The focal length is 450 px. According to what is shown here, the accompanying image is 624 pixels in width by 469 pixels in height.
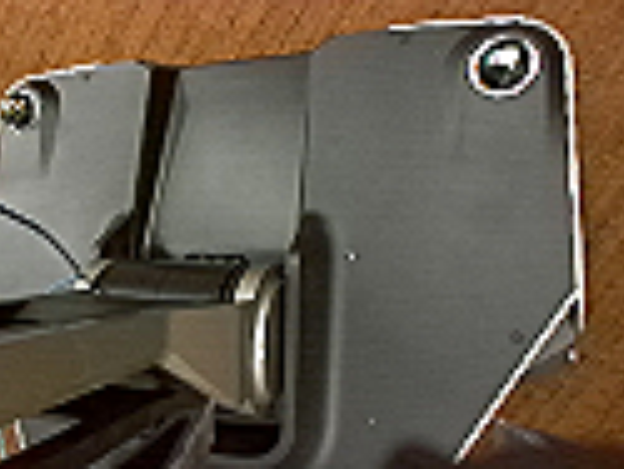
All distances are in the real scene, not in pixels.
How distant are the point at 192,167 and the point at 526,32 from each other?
34.9 centimetres

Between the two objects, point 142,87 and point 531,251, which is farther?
point 142,87

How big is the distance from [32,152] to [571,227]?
0.569 m

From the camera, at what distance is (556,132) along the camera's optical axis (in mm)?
383

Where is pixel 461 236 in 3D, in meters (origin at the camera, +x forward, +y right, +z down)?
(0.388, 0.125, 0.002)

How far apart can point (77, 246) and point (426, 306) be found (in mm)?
371

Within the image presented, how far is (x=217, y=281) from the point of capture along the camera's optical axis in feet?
1.104

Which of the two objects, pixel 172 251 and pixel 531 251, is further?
pixel 172 251

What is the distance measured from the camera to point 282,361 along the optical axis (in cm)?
35.8

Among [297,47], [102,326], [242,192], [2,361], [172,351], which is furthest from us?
[297,47]

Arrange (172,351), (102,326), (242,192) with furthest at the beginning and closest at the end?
(242,192)
(172,351)
(102,326)

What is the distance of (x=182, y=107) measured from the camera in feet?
1.717

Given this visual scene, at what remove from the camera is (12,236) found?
1.685 feet

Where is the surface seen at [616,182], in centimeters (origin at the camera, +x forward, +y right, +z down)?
(61.9, 39.9, -6.9)

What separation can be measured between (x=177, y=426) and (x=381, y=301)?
0.944 ft

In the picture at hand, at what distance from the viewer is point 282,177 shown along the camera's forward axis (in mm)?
468

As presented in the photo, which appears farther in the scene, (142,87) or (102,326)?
(142,87)

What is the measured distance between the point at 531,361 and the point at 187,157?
0.396 meters

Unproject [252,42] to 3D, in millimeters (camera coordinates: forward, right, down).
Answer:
(748, -101, -322)

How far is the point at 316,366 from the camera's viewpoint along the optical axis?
0.380 m

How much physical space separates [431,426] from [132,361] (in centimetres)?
24.9

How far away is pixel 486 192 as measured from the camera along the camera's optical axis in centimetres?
39.0

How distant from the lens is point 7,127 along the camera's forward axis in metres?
0.534
